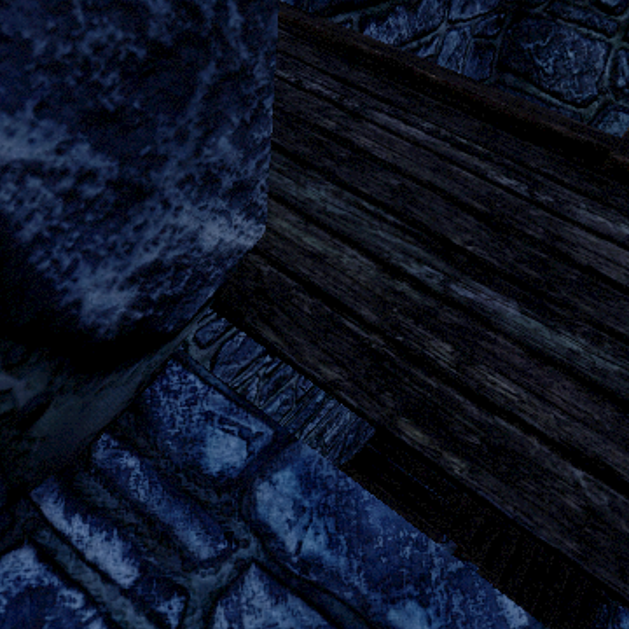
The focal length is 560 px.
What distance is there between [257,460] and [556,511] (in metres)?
0.51

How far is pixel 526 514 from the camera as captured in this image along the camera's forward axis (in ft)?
3.13

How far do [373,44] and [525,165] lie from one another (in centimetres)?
91

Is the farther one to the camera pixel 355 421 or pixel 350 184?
pixel 355 421

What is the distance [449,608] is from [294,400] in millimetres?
5735

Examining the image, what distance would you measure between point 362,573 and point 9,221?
68 centimetres

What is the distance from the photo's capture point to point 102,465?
0.98m

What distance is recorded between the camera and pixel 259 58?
2.59 ft

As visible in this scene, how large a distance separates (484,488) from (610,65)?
19.8 ft

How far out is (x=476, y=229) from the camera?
147 cm

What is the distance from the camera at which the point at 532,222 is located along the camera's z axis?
1.52 meters

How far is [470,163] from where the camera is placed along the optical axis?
1706mm

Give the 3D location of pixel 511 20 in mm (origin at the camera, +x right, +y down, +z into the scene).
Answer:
(2177, -3269, 5564)

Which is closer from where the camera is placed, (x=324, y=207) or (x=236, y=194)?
(x=236, y=194)

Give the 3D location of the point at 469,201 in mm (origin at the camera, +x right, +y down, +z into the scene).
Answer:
(453, -331, 1560)

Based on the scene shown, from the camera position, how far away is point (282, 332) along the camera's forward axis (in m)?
1.17

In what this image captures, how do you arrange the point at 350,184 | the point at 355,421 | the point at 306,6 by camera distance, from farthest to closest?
1. the point at 355,421
2. the point at 306,6
3. the point at 350,184

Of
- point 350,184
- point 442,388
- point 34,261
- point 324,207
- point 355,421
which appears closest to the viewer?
point 34,261

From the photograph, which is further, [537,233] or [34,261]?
[537,233]

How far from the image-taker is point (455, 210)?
4.98ft

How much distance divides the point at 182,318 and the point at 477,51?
5.69 meters

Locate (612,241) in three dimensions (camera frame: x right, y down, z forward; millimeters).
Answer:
(855, -207, 1499)

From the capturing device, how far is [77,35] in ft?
1.82
